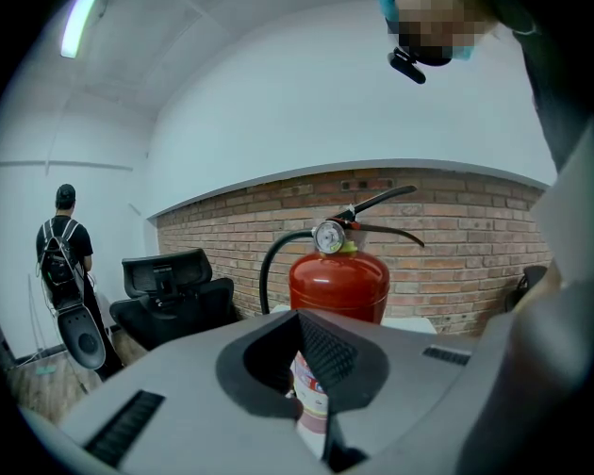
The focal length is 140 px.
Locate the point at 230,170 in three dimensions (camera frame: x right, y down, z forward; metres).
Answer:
(-0.348, -0.356, 0.669)

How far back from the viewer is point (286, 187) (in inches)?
28.38

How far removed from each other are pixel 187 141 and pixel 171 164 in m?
0.306

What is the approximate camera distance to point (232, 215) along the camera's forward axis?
88.1cm

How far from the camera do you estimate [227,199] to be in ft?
2.912

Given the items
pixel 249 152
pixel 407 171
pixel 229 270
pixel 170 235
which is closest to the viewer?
pixel 407 171

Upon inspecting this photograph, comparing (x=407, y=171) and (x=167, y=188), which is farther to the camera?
(x=167, y=188)

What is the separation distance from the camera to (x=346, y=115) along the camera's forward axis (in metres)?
0.441

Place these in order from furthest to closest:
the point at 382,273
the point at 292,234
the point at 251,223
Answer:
the point at 251,223 → the point at 292,234 → the point at 382,273

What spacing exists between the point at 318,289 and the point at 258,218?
72.3cm

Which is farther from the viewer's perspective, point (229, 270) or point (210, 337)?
point (229, 270)

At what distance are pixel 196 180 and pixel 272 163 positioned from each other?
600 mm

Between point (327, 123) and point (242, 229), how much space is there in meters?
0.721

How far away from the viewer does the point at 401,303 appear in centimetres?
54.9

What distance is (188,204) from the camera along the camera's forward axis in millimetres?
1096

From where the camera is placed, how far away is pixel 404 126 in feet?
1.214

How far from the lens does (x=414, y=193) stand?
19.71 inches

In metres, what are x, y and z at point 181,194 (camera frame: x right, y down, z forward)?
(-0.873, -0.329, 0.882)

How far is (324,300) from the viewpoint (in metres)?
0.137

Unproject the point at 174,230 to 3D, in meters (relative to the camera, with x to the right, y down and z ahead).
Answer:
(-1.302, -0.080, 1.244)

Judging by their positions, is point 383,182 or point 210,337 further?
point 383,182

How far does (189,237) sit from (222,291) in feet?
3.004

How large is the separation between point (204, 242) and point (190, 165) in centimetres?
59.9
